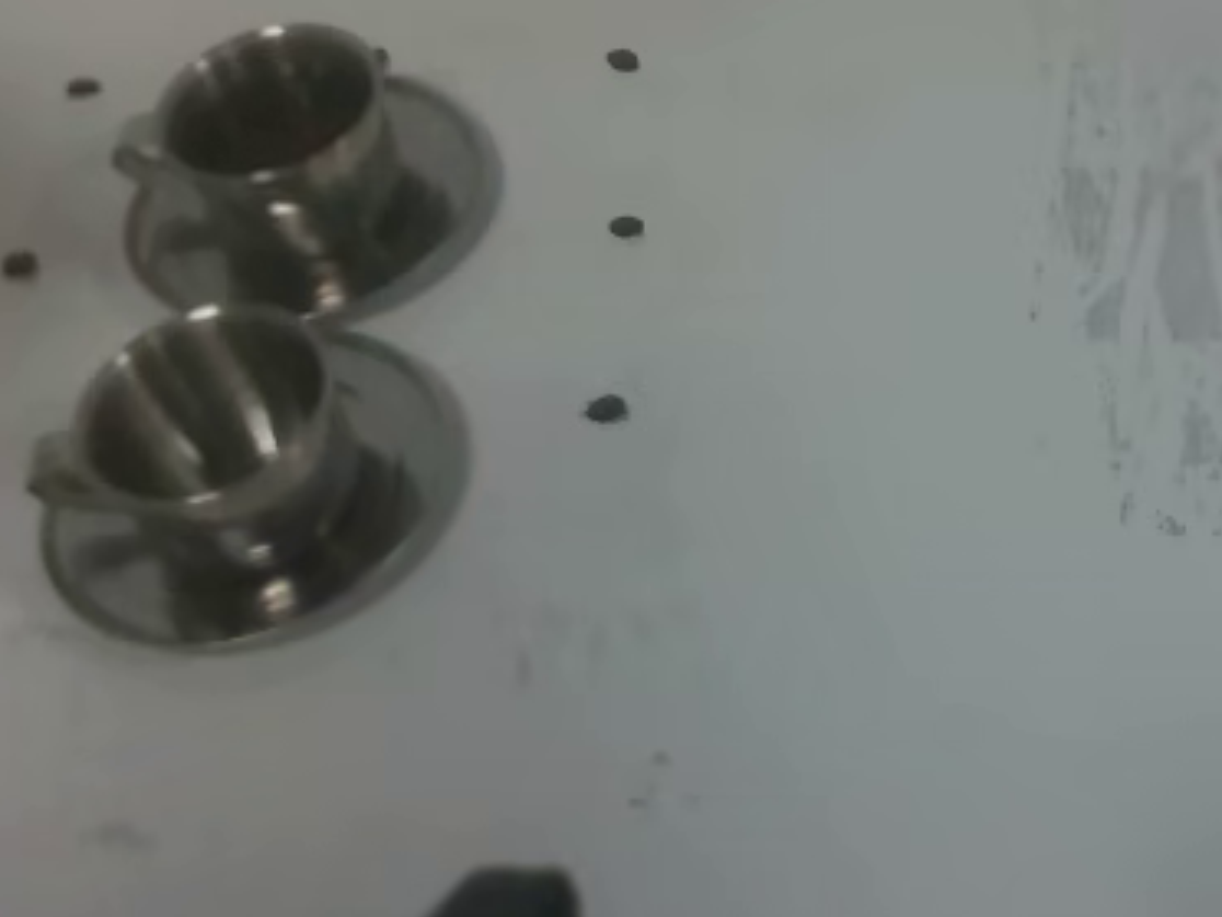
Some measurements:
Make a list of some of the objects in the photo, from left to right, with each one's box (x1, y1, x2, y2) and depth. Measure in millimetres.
metal cup: [26, 306, 361, 572], 460 mm
metal saucer: [39, 332, 470, 654], 475 mm
metal cup: [112, 23, 407, 263], 524 mm
metal saucer: [125, 76, 503, 322], 532 mm

